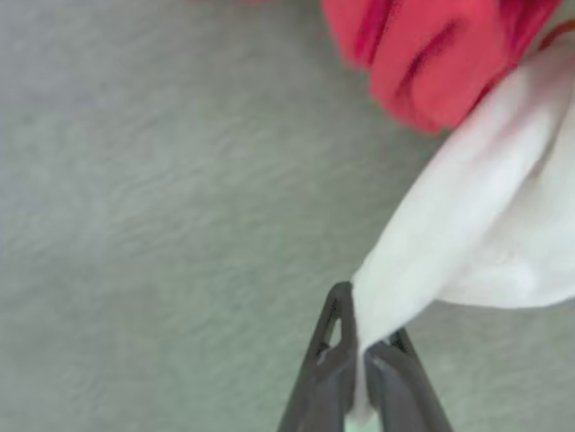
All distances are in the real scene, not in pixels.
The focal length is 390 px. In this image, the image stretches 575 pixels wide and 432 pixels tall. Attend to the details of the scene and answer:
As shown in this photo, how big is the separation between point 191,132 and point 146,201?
1.14 inches

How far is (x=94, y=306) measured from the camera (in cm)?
15.6

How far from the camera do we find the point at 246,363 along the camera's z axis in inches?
5.56

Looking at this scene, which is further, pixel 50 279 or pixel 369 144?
pixel 50 279

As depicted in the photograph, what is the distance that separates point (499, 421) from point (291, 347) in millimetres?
78

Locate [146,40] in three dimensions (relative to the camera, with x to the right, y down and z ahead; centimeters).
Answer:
(-4.7, -6.0, 14.6)

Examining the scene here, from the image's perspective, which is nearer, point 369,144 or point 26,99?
point 369,144

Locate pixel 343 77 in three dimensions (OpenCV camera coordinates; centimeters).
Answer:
(1.8, -4.4, 12.5)

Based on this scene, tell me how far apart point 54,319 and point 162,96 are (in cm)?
9.2

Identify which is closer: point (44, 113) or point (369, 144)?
point (369, 144)

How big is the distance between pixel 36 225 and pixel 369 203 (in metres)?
0.123

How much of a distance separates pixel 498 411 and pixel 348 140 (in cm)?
10.7

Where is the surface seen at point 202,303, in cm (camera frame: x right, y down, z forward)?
(-2.9, 3.0, 14.3)

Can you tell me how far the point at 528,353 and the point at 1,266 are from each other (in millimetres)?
196

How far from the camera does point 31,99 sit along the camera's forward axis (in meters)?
0.161

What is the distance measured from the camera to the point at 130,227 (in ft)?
0.490

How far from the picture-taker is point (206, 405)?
0.147 m

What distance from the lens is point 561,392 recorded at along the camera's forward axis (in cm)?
11.7

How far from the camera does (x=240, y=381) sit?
143mm

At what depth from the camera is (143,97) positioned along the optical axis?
0.146 metres

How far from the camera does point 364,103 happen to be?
123mm
